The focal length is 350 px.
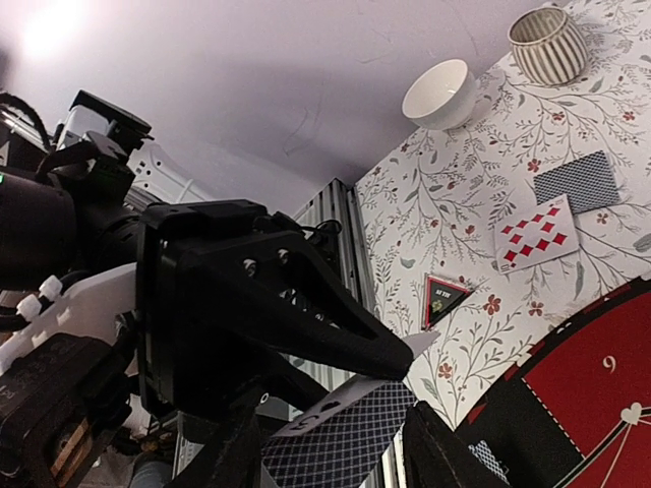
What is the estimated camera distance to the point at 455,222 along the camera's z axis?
38.8 cm

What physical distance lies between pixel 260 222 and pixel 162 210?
0.164ft

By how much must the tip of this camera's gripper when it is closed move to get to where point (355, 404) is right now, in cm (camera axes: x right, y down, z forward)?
(0.8, 0.0, 1.1)

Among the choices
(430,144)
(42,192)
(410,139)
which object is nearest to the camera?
(42,192)

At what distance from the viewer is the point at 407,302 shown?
38.6 centimetres

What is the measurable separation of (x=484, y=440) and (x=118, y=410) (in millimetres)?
268

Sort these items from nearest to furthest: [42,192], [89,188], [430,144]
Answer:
[42,192] → [89,188] → [430,144]

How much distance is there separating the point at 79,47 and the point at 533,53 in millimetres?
725

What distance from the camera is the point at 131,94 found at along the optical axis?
0.542 metres

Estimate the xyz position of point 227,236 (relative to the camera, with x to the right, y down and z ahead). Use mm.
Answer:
(-39, -2, 133)

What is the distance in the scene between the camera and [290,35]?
0.495 meters

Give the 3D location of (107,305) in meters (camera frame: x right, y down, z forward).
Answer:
(-0.076, 0.022, 0.102)

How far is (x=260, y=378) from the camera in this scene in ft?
0.484

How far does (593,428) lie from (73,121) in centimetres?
53.7

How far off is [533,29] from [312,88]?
370 millimetres

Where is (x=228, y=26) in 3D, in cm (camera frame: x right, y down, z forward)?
(-16.2, -35.2, 47.7)

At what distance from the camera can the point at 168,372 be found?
11.4 centimetres

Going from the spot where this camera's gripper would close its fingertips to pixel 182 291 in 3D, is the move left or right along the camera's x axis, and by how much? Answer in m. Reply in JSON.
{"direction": "left", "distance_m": 0.048}

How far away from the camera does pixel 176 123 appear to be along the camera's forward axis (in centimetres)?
59.3

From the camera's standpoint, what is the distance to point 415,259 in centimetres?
40.8

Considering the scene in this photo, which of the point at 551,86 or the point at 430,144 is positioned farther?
the point at 430,144

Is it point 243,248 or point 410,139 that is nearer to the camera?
point 243,248

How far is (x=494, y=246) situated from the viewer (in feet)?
1.065

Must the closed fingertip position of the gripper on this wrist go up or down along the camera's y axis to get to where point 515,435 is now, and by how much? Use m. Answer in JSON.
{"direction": "down", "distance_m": 0.100}

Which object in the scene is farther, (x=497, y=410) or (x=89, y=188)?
(x=497, y=410)

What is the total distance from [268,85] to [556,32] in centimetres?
45.5

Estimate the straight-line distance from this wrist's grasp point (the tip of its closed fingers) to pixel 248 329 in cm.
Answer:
3.7
